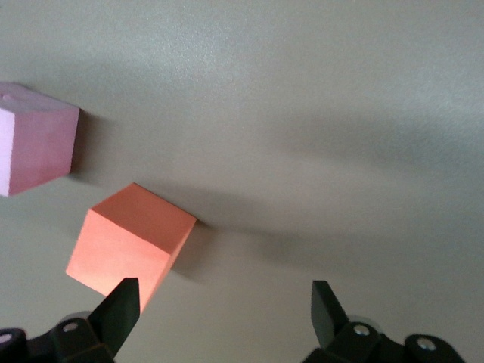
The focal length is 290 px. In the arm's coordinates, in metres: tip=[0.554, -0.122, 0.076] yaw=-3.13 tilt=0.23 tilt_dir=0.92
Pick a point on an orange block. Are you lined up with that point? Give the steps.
Orange block: at (133, 234)
Where the gripper would land: (245, 233)
Gap right in the picture ≈ -0.066 m
Gap up in the picture ≈ 0.023 m
Picture right, in the arm's axes = (cos(yaw), sin(yaw)) = (cos(-3.13), sin(-3.13)) = (-1.000, -0.012)
Picture up, in the arm's axes = (-sin(yaw), cos(yaw)) = (0.012, -1.000)
Move = gap right × picture right + gap up × picture up = -0.066 × (-1.000, -0.012) + 0.023 × (0.012, -1.000) = (0.066, -0.022) m
Target = tip + move = (0.554, -0.122) + (0.066, -0.022) = (0.620, -0.144) m
Length of the move = √(0.066² + (-0.022)²) = 0.070 m
Lined up (within 0.02 m)? 0.070 ≥ 0.02, so no
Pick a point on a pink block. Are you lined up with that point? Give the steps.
Pink block: at (38, 124)
Where the gripper would land: (245, 233)
Gap right in the picture ≈ -0.135 m
Gap up in the picture ≈ 0.094 m
Picture right, in the arm's axes = (cos(yaw), sin(yaw)) = (cos(-3.13), sin(-3.13)) = (-1.000, -0.012)
Picture up, in the arm's axes = (-sin(yaw), cos(yaw)) = (0.012, -1.000)
Move = gap right × picture right + gap up × picture up = -0.135 × (-1.000, -0.012) + 0.094 × (0.012, -1.000) = (0.136, -0.092) m
Target = tip + move = (0.554, -0.122) + (0.136, -0.092) = (0.690, -0.214) m
Length of the move = √(0.136² + (-0.092)²) = 0.164 m
Lined up (within 0.02 m)? 0.164 ≥ 0.02, so no
